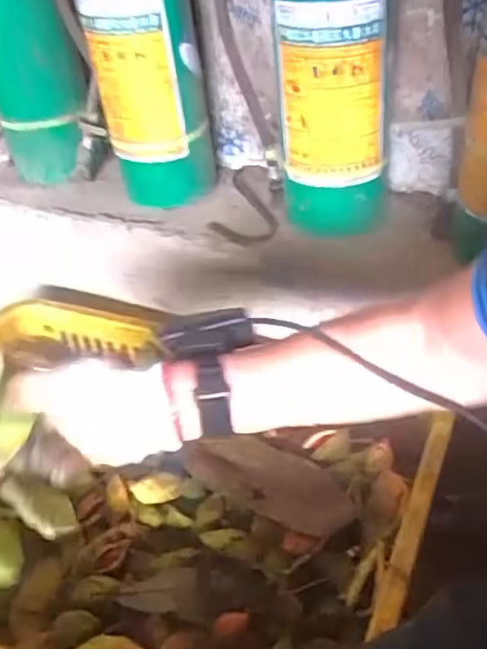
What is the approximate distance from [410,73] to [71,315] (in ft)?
1.799

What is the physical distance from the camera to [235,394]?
0.451 meters

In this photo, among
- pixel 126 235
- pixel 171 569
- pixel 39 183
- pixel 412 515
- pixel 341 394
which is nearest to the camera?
pixel 341 394

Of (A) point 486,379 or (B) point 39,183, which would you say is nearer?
(A) point 486,379

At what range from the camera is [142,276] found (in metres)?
0.862

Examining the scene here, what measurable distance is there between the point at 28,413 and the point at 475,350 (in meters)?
0.321

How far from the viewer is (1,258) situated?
3.443 feet

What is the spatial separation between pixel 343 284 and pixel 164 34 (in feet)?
1.199

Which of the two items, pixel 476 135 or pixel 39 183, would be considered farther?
pixel 39 183

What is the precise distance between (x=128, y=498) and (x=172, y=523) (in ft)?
0.191

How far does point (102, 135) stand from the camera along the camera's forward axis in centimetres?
92.9

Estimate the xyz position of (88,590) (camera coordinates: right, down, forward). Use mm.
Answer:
(-142, 248, 581)

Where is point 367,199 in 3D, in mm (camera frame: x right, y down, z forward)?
(153, -152, 748)

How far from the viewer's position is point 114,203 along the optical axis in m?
0.928

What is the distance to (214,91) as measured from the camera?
88.7 cm

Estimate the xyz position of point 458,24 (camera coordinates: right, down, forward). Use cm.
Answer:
(24.3, -33.8, 68.4)

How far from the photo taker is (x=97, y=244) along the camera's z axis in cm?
91.0

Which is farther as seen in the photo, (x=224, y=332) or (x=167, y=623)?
(x=167, y=623)

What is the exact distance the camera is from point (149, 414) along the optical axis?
46.8cm

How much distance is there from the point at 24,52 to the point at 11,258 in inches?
12.34

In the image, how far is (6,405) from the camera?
1.508 feet

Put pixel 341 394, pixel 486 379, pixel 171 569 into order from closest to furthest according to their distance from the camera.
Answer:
pixel 486 379 → pixel 341 394 → pixel 171 569

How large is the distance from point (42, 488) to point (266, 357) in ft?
0.621
